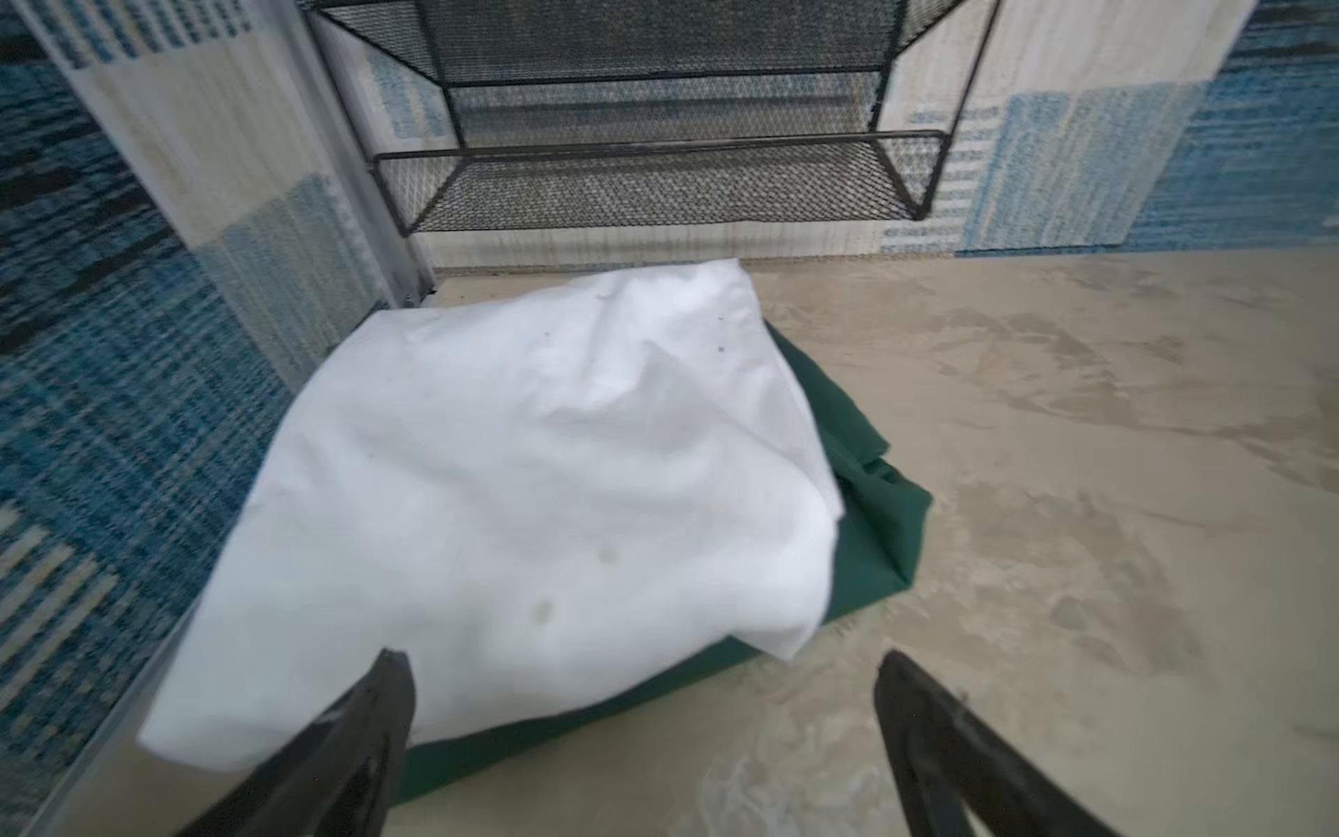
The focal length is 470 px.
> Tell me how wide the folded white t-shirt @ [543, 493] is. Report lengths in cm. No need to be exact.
Roughly 22 centimetres.
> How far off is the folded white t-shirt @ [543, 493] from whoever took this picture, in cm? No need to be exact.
Roughly 18 centimetres.
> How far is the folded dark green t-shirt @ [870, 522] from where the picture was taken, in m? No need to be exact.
Roughly 0.20 metres.
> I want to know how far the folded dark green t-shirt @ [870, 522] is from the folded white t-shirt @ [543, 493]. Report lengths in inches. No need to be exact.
Roughly 5 inches.
